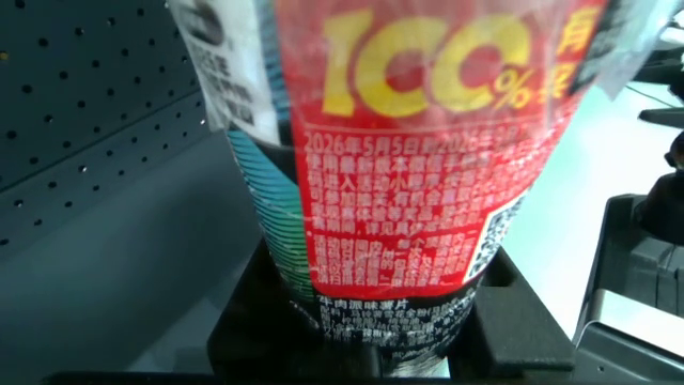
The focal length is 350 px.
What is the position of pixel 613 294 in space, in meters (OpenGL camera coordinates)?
(0.325, -0.116, -0.412)

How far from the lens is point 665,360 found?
0.36m

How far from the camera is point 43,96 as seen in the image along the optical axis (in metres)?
0.25

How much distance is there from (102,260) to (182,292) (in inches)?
3.03

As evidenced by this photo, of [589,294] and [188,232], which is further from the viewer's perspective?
[589,294]

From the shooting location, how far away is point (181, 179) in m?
0.35

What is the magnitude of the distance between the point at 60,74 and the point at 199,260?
0.17 m

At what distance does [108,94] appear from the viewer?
29.0 cm

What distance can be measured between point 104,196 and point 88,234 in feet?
0.13

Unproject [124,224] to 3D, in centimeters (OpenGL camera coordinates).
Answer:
(-19.3, -2.4, -30.8)

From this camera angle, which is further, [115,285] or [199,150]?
[199,150]

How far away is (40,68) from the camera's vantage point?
0.24 meters

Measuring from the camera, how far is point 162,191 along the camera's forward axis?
0.34 m

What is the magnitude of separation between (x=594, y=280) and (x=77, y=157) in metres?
0.58

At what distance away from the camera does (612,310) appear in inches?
15.66

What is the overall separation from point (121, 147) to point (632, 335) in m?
0.56

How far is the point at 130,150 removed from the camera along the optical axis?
12.74 inches

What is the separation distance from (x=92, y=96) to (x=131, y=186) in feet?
0.30

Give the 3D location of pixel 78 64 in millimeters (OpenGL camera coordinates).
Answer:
(-198, 100, -260)

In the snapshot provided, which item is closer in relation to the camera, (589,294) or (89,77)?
(89,77)

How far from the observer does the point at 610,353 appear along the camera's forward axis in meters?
0.39
